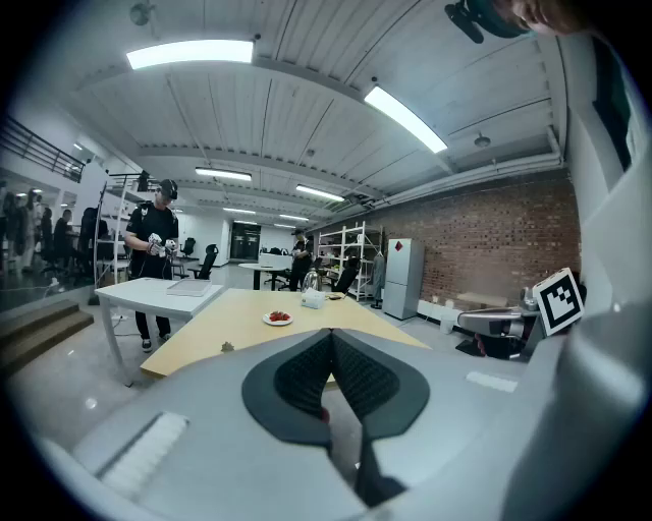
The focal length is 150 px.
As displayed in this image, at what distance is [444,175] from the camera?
2.42 m

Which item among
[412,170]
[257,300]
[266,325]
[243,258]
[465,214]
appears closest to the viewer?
[266,325]

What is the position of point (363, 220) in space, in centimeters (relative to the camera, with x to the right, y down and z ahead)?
(108.8, -114.8, 468.5)

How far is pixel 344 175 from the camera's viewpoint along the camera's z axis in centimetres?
314.5

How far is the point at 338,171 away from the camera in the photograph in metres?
3.01

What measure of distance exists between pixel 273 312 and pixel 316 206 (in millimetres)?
4585

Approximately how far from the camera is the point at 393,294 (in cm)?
273.8

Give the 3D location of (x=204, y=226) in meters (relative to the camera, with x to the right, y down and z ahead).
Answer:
(-4.490, -1.100, 4.622)

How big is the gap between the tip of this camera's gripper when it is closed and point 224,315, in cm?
79.5

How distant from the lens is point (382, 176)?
9.772ft

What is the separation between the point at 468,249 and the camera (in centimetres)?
207.9

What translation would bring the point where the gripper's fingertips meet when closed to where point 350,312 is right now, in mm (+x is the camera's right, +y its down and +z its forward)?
(133, 300, 816)

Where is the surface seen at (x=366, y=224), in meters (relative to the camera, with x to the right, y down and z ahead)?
(1.145, -0.986, 4.535)

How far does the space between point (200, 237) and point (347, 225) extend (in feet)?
17.54

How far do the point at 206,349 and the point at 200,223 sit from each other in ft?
20.10

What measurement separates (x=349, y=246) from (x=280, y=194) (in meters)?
2.67

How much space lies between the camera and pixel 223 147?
2.08 m

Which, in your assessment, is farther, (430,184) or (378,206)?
(378,206)

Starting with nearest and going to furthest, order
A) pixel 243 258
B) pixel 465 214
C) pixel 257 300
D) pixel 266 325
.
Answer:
pixel 266 325
pixel 257 300
pixel 465 214
pixel 243 258

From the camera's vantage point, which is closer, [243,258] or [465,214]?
[465,214]

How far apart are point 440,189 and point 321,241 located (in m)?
4.12

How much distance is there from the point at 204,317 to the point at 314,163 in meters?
3.07

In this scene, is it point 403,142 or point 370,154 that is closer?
point 403,142

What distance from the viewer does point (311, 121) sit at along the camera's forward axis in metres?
1.69

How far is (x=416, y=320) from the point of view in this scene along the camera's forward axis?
261.8 centimetres

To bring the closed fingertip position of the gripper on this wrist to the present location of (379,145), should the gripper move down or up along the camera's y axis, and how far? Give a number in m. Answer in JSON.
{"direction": "up", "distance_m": 1.810}

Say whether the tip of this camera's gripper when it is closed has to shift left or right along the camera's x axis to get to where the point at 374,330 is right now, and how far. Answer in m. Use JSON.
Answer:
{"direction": "right", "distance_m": 0.218}
